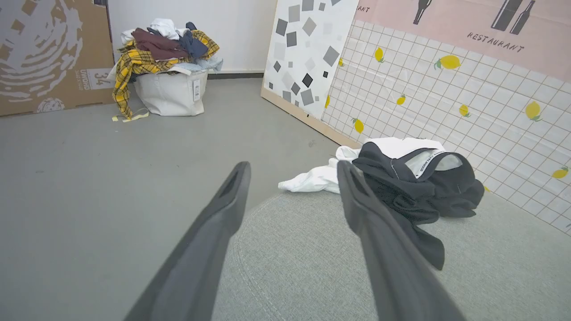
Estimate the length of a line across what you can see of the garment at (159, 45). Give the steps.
True size ≈ 10.4 cm
Edges: (155, 59), (163, 36)
Apparent size = sqrt((163 - 155)^2 + (59 - 36)^2) = 24 px
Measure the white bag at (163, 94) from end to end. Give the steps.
True size ≈ 32.9 cm
Edges: (139, 96), (204, 93)
Apparent size = sqrt((204 - 139)^2 + (96 - 93)^2) = 65 px
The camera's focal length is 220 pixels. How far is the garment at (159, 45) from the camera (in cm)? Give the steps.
Depth = focal length * true size / apparent size = 220 * 10.4 / 24 = 95.3 cm
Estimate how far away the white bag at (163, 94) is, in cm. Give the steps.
Depth = focal length * true size / apparent size = 220 * 32.9 / 65 = 111.4 cm
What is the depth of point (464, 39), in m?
0.78
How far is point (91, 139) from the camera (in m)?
0.92
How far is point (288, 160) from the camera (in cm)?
107.5
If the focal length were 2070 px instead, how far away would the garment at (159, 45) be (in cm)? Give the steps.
Depth = focal length * true size / apparent size = 2070 * 10.4 / 24 = 897.0 cm
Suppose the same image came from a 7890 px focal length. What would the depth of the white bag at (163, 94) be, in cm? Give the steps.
Depth = focal length * true size / apparent size = 7890 * 32.9 / 65 = 3993.6 cm
